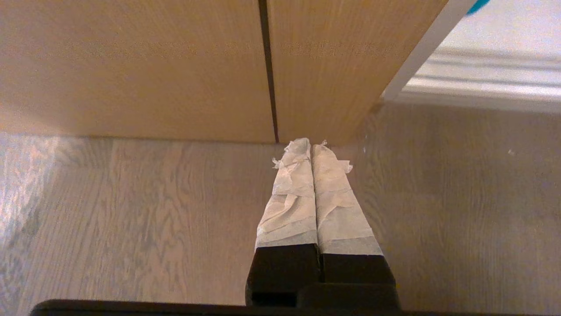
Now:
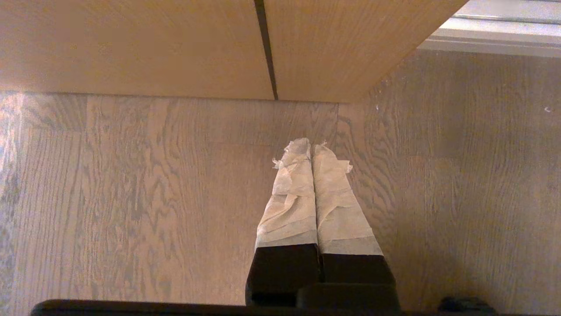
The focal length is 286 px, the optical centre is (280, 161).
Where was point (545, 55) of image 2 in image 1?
[501, 108]
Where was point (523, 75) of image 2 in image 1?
[486, 123]
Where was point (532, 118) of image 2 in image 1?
[499, 159]
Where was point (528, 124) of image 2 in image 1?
[496, 164]
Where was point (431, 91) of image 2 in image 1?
[409, 136]
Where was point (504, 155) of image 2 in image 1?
[480, 191]
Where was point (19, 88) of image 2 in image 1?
[56, 133]
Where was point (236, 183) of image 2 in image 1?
[240, 216]
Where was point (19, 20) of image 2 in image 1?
[93, 70]
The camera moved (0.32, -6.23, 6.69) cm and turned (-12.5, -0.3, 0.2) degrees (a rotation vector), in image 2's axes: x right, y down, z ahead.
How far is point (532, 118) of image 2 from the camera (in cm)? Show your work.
Same point in image 1: (499, 159)
Lens distortion: small
Corrected for the turn = (499, 159) rotated by (12.5, 0.3, -0.2) degrees = (507, 95)
Disparity in x = 507 - 532 = -25 px
Pixels from centre = 507 - 280 = 227 px
Depth = (focal length · move right - pixels from centre · move ahead) / disparity = (286 · 0.32 - 227 · 6.69) / (-25) = (91.52 - 1518.63) / (-25) = -1427.11 / (-25) = 57.1 cm
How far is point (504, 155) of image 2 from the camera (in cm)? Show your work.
Same point in image 1: (480, 191)
Lens distortion: small
Corrected for the turn = (480, 191) rotated by (12.5, 0.3, -0.2) degrees = (482, 128)
Disparity in y = 128 - 155 = -27 px
Pixels from centre = 128 - 161 = -33 px
Depth = (focal length · move down - pixels from centre · move ahead) / disparity = (286 · (-6.23) - (-33) · 6.69) / (-27) = (-1781.78 - (-220.77)) / (-27) = -1561.01 / (-27) = 57.8 cm
